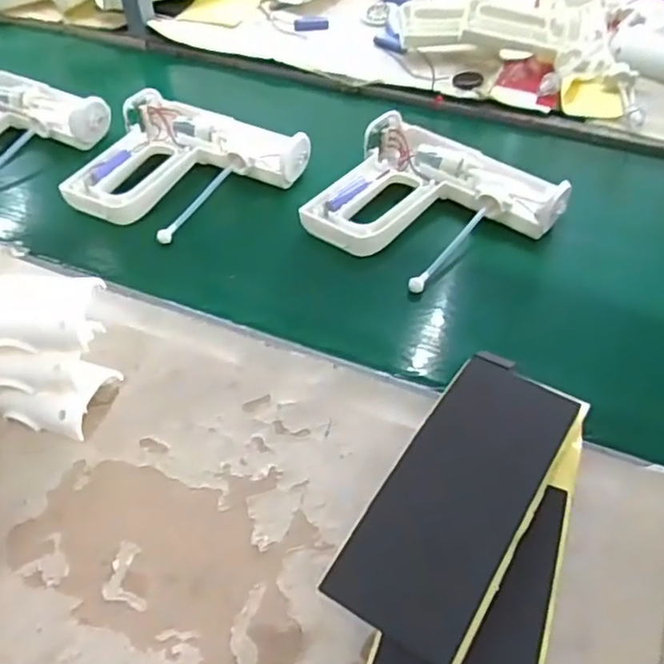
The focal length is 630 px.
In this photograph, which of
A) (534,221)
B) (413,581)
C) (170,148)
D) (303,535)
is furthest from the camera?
(170,148)

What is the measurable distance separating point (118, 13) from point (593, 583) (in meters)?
0.912

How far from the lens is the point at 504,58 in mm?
796

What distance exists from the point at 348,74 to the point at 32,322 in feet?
1.747

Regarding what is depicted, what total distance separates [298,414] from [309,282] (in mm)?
156

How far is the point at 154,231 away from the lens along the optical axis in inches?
25.49

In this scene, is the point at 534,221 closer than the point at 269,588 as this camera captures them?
No

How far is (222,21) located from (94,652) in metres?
0.822

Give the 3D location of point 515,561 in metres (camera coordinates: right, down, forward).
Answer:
(0.116, 0.145, 0.399)

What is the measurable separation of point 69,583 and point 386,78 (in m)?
0.663

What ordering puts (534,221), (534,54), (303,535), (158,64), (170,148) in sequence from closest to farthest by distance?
(303,535)
(534,221)
(170,148)
(534,54)
(158,64)

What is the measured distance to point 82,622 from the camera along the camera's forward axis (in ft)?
1.339

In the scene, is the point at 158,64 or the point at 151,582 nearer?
the point at 151,582

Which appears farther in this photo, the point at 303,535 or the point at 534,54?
the point at 534,54

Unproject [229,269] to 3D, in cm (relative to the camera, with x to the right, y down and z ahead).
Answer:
(-10.0, -6.1, 61.3)

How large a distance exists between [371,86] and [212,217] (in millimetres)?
287

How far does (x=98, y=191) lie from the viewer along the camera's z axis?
2.172 ft

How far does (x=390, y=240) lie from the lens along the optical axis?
24.27 inches

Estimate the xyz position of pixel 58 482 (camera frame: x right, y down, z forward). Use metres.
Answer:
(-0.203, 0.112, 0.467)

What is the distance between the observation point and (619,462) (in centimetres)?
46.2

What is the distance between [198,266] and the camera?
0.617m

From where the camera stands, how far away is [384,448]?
1.536ft

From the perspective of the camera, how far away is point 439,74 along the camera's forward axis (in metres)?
0.793
